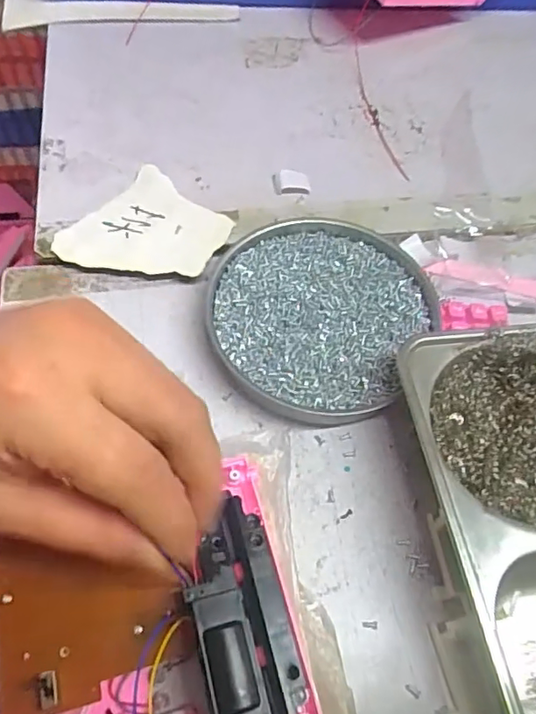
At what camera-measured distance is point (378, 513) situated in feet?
0.978

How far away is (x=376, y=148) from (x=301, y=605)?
1.111 feet

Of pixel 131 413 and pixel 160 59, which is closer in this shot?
pixel 131 413

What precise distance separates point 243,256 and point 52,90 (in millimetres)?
219

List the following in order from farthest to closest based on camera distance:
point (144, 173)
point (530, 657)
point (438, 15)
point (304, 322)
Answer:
point (438, 15) → point (144, 173) → point (304, 322) → point (530, 657)

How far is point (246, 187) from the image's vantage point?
40.1 centimetres

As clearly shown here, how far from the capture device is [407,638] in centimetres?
26.8

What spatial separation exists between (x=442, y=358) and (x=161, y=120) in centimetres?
28.9

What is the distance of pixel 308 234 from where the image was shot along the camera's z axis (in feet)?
1.211

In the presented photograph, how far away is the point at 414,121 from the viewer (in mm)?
450

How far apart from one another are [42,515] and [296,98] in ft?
1.286

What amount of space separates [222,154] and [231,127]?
0.035 metres

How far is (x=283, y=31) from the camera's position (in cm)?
50.9

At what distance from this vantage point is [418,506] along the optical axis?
0.301 metres

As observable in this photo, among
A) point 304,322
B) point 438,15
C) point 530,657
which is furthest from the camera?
point 438,15

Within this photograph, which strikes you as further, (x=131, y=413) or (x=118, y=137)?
(x=118, y=137)

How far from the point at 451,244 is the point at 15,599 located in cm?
33.4

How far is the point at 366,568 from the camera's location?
283mm

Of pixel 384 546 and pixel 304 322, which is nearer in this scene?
pixel 384 546

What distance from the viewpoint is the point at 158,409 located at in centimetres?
17.8

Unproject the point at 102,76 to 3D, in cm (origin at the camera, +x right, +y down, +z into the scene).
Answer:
(-13.5, -23.0, 46.1)

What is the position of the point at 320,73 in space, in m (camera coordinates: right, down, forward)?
(0.044, -0.243, 0.480)

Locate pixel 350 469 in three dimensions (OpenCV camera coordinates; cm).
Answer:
(4.5, 6.2, 30.8)
